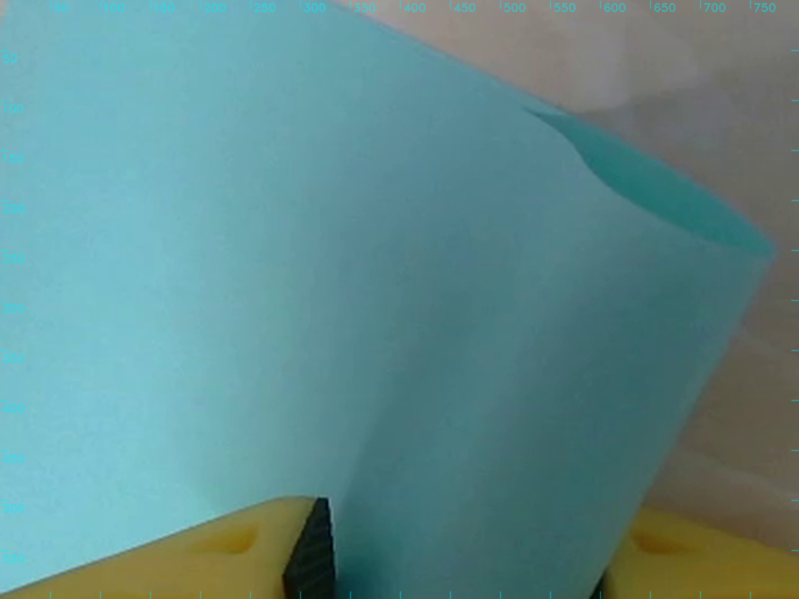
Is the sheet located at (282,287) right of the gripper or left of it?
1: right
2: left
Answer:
2
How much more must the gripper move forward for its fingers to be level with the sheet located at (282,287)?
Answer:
1.8 centimeters.
